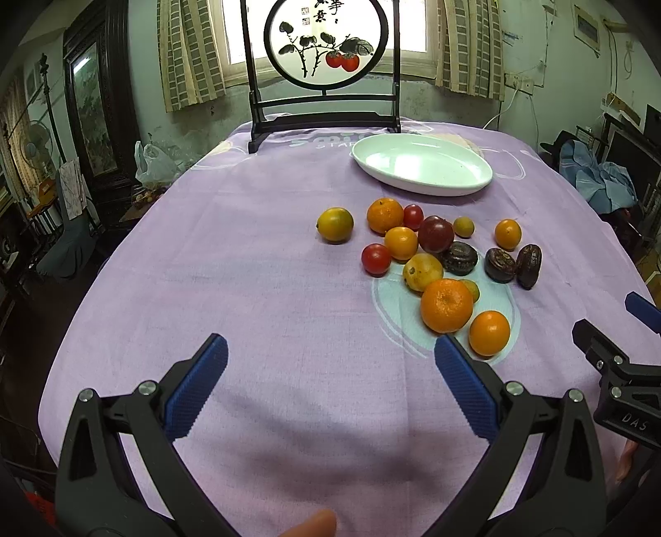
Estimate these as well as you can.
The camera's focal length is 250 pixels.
Query: Does the camera see the spot at (x=447, y=357) from a shorter distance than the spot at (x=365, y=62)? Write 1 for yes and 0 for no.
Result: 1
Query: Going by depth from the camera, is the spot at (x=156, y=233) the nearer one relative to the spot at (x=521, y=127)? Write 1 for yes and 0 for no.
Result: 1
Query: Which of these is closer to the viewer: the spot at (x=393, y=194) or the spot at (x=422, y=271)?
Result: The spot at (x=422, y=271)
Query: How much distance separates the camera from the spot at (x=248, y=244)?
Result: 29.1 cm
Query: Based on this photo, what's the distance between the spot at (x=393, y=194) and the spot at (x=447, y=357)?
Result: 29.7 cm
